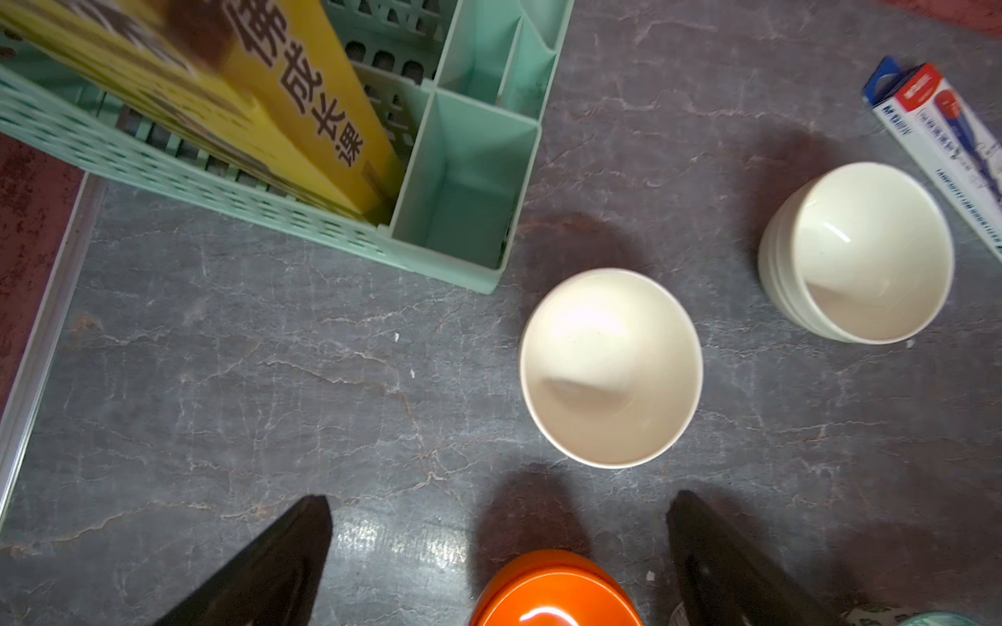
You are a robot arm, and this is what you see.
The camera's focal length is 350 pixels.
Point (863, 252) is 2.4 centimetres above the table.
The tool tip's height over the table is 17.6 centimetres.
